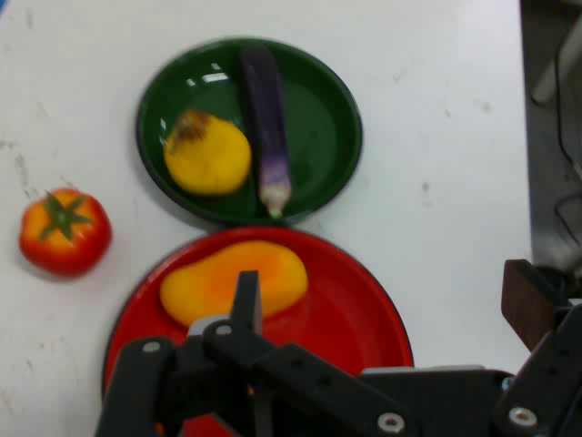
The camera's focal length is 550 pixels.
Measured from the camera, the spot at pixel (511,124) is 597 mm away.
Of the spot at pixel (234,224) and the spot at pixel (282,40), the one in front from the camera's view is the spot at pixel (234,224).
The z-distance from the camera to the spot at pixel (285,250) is 459 mm.
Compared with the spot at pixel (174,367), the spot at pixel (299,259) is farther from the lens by 335 mm.
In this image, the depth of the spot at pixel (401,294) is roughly 490 mm.
